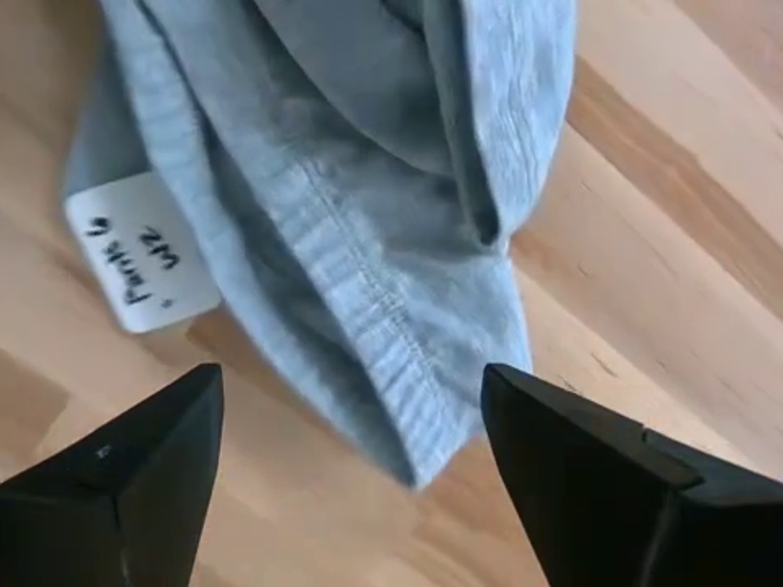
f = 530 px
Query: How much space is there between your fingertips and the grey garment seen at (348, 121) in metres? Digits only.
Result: 0.086
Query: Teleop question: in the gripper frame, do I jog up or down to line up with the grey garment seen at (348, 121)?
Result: up
